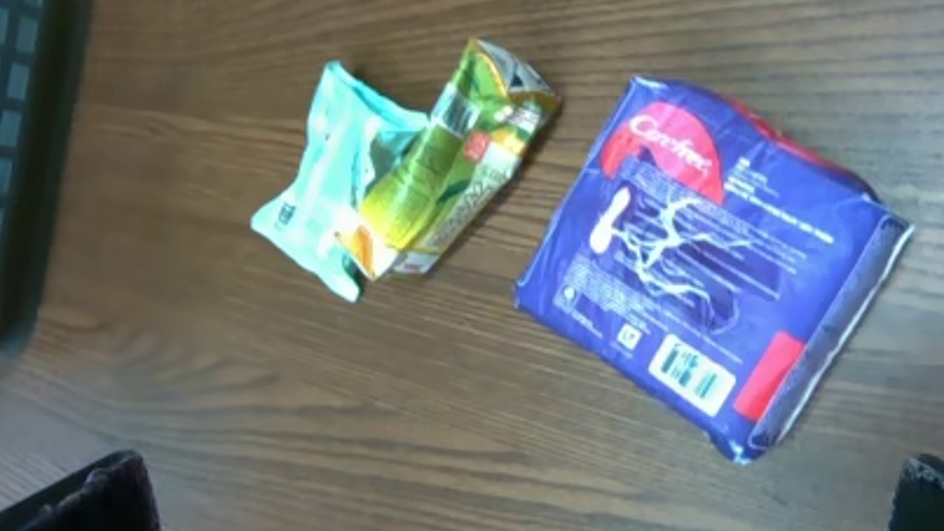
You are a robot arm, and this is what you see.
### With scissors working down from the picture's top, which of the barcode at (x=682, y=368) or the purple packet at (x=720, y=251) do they reach first?
Options: the purple packet | the barcode
the purple packet

### If a printer prints this photo starting from its bottom edge, which of the purple packet at (x=720, y=251) or the barcode at (x=682, y=368) gets printed first?
Options: the barcode | the purple packet
the barcode

